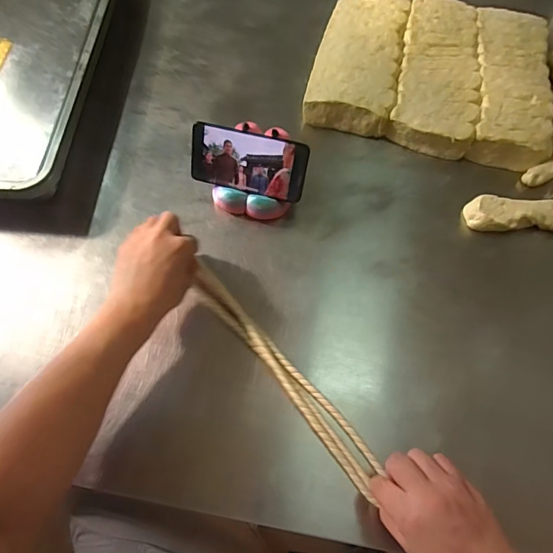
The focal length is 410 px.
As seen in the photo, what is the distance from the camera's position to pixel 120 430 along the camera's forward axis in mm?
455

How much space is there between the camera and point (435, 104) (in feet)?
2.157

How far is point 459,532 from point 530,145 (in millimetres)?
535

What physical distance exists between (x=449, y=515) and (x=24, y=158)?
0.754 meters

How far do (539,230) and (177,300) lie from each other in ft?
1.660

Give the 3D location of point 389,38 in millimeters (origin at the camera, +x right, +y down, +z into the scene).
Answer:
(174, -364, 710)

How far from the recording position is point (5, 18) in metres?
0.808

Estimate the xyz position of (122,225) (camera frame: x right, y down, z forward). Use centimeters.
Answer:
(-22.3, -6.7, 59.2)

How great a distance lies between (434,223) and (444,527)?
40.7cm

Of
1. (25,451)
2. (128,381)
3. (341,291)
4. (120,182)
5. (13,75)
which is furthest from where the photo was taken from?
(13,75)

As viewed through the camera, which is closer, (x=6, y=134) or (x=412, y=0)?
(x=6, y=134)

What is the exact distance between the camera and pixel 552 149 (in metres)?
0.642

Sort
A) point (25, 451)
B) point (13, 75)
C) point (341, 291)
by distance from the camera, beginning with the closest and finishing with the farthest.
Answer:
point (25, 451) < point (341, 291) < point (13, 75)

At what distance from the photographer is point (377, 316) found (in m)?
0.530

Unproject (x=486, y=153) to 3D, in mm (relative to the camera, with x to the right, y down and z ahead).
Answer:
(307, -172, 646)

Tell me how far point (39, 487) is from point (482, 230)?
0.609m

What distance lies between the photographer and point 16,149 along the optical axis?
674 millimetres

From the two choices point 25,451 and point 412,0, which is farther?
point 412,0

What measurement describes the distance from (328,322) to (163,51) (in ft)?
1.913

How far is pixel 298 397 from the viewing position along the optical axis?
1.519ft

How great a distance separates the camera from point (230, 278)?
1.799ft

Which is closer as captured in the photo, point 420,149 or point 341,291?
point 341,291

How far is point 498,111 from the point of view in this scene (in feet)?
2.127
